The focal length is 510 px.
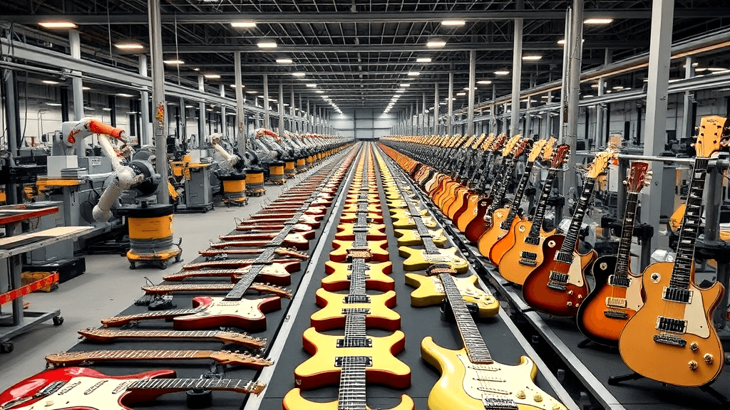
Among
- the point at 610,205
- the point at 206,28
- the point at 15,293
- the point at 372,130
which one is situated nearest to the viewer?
the point at 15,293

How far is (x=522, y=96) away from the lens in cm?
1969

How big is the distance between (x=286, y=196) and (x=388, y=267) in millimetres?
6183

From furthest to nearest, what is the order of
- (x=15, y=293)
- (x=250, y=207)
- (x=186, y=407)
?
(x=250, y=207), (x=15, y=293), (x=186, y=407)

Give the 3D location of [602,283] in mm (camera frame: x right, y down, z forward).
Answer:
(1503, 499, 3203)

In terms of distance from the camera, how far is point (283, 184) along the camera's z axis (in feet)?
57.8

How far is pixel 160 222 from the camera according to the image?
668cm

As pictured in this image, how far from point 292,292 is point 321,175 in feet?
39.3

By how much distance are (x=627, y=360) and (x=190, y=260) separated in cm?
580

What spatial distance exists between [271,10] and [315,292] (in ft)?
45.7

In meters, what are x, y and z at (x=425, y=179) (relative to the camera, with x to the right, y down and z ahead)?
(1.49, -0.64, 12.48)

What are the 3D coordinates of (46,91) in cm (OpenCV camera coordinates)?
(-1440, -514, 2286)

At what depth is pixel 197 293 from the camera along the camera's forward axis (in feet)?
12.3

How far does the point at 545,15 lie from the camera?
1235 cm

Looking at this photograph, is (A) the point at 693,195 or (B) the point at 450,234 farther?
(B) the point at 450,234

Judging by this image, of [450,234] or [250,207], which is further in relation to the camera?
[250,207]

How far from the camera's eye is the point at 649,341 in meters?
2.62

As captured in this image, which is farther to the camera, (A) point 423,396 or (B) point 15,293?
(B) point 15,293

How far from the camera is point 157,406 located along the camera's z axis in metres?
2.19

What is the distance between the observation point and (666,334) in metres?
2.58

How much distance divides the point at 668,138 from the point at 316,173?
35.0 ft

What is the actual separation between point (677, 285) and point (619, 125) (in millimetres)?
25721

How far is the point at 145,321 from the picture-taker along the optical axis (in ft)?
10.4
